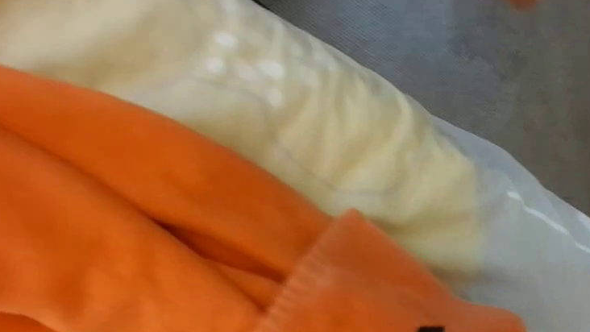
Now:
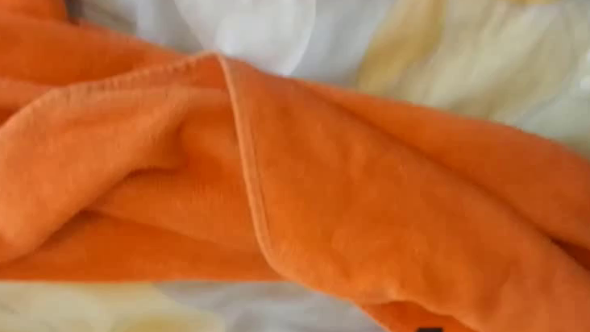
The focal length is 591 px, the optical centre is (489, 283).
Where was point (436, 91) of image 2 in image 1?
[12, 49]
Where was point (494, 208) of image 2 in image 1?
[70, 180]
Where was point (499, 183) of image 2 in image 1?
[85, 155]
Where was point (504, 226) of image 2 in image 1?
[83, 201]
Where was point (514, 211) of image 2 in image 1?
[104, 187]
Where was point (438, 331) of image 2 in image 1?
on the gripper
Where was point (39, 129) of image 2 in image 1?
out of view
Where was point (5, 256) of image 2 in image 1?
out of view
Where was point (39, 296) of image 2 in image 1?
out of view
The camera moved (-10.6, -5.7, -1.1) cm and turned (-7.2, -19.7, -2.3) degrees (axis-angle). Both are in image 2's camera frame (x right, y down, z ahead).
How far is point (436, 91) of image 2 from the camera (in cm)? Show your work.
Match in image 1: (12, 49)
Lens distortion: small
With the camera's turn undone = (12, 49) rotated by (7.2, 19.7, 2.3) degrees = (277, -3)
Disparity in x = 277 - 436 = -159 px
Pixels from centre = 277 - 489 = -212 px
Depth = (focal length * move right - pixels from centre * move ahead) / disparity = (591 * (-10.6) - (-212) * (-1.1)) / (-159) = (-6264.6 - 233.2) / (-159) = -6497.8 / (-159) = 40.9 cm
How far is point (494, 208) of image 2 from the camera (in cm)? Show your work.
Match in image 1: (70, 180)
Lens distortion: small
With the camera's turn undone = (70, 180) rotated by (7.2, 19.7, 2.3) degrees = (322, 112)
Disparity in x = 322 - 494 = -172 px
Pixels from centre = 322 - 489 = -167 px
Depth = (focal length * move right - pixels from centre * move ahead) / disparity = (591 * (-10.6) - (-167) * (-1.1)) / (-172) = (-6264.6 - 183.7) / (-172) = -6448.3 / (-172) = 37.5 cm
